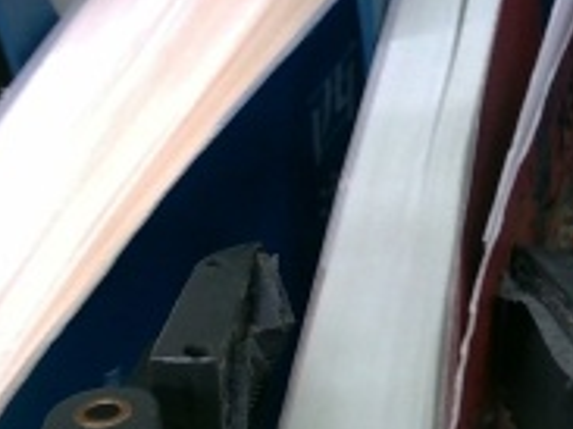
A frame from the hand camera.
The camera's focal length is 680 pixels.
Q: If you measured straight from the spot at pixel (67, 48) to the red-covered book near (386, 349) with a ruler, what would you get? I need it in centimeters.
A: 11.1 centimeters
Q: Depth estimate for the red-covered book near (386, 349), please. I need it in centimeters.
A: 7.8 centimeters
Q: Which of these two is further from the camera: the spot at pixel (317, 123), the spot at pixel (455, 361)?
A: the spot at pixel (317, 123)
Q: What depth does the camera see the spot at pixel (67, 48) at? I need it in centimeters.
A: 15.6 centimeters
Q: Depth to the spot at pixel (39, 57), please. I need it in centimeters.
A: 15.6 centimeters
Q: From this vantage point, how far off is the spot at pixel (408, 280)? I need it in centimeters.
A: 8.3 centimeters
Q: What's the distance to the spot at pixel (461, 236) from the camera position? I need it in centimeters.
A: 8.4 centimeters
